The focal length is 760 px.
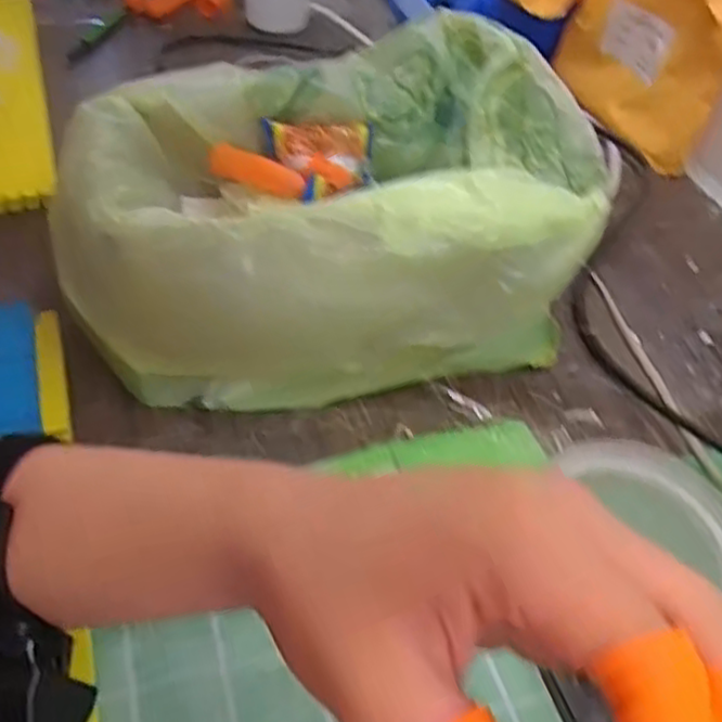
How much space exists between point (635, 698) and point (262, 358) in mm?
295

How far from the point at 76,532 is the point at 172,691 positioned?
12.0cm

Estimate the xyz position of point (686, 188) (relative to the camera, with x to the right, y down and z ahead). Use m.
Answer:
(0.274, -0.146, 0.633)

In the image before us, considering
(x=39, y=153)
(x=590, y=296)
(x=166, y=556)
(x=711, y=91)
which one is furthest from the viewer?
(x=39, y=153)

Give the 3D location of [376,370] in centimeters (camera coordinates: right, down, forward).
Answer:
(0.9, 0.5, 43.6)

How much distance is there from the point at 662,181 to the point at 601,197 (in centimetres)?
24.5

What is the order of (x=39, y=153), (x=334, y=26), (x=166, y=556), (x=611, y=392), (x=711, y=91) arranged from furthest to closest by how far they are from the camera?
(x=334, y=26) → (x=39, y=153) → (x=711, y=91) → (x=611, y=392) → (x=166, y=556)

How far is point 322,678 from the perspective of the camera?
0.185 m

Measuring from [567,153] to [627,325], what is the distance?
4.85 inches

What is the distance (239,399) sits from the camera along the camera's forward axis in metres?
0.433

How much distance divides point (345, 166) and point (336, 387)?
139 millimetres

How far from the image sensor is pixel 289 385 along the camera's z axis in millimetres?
434

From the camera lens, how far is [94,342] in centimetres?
42.2

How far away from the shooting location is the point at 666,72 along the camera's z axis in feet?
2.005

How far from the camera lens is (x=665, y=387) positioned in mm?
480

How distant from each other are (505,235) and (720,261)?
26.0 cm

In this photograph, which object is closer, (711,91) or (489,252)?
(489,252)

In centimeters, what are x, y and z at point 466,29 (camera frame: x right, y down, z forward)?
(7.1, -22.3, 49.7)

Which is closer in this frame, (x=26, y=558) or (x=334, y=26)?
(x=26, y=558)

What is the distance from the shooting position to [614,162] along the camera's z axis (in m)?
0.653

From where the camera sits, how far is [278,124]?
0.464 m

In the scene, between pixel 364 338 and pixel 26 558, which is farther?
pixel 364 338

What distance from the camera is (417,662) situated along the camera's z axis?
0.179 metres
